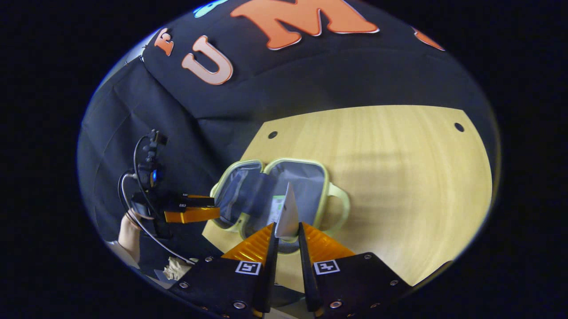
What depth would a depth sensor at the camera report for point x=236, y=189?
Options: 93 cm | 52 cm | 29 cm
52 cm
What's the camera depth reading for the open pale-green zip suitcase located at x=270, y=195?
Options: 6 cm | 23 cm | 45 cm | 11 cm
45 cm
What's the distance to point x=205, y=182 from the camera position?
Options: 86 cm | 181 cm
86 cm
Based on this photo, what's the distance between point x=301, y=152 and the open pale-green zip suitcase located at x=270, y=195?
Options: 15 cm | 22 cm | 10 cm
22 cm
